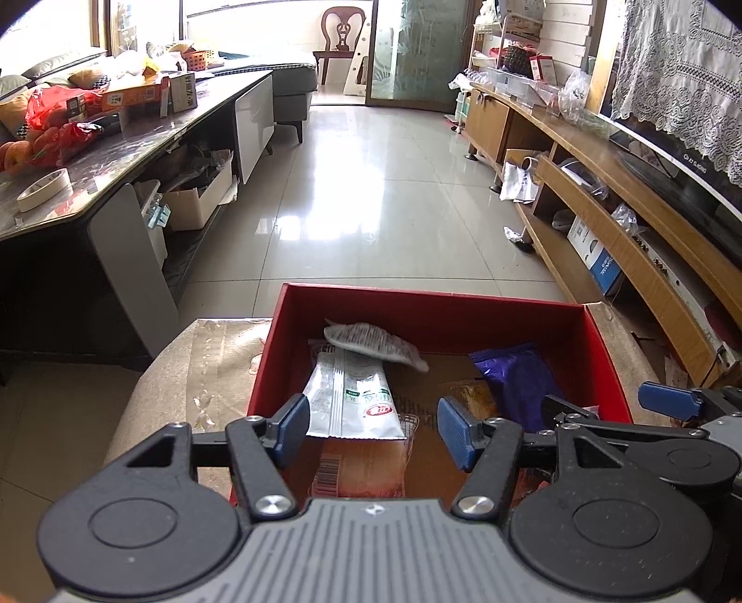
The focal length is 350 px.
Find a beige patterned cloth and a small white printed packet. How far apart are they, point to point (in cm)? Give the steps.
Beige patterned cloth: pixel (200, 371), depth ≈ 28.8 cm
Small white printed packet: pixel (371, 341), depth ≈ 27.0 cm
Offset across the image ≈ 16.1 cm
Depth offset = 28.8 − 27.0 = 1.8 cm
Straight-line distance = √(offset across the image² + depth offset²) = √(16.1² + 1.8²) = 16.2 cm
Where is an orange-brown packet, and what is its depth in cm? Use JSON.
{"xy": [362, 469], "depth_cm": 20.2}
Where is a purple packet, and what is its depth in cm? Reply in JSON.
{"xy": [515, 381], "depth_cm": 24.5}
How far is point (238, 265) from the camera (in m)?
0.804
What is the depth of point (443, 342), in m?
0.310
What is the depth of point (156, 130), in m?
0.459
